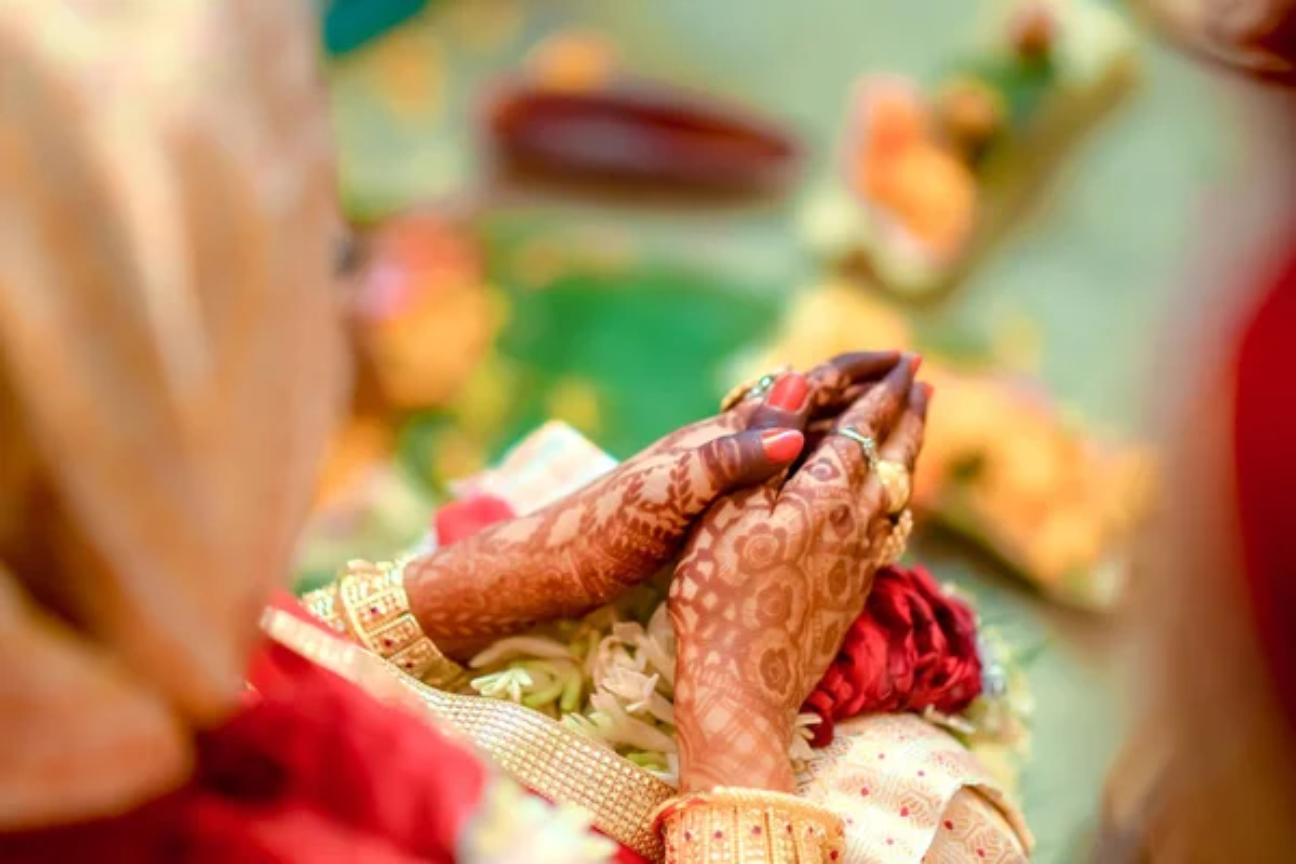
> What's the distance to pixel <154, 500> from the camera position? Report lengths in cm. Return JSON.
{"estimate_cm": 57.6}
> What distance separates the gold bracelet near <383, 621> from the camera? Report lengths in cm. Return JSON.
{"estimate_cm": 83.6}
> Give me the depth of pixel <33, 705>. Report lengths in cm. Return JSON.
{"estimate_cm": 57.9}
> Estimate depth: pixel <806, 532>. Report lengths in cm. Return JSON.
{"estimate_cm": 79.5}
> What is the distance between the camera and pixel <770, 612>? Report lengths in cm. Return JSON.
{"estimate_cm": 79.0}
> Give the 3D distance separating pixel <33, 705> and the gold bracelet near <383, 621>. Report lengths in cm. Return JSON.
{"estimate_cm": 26.5}
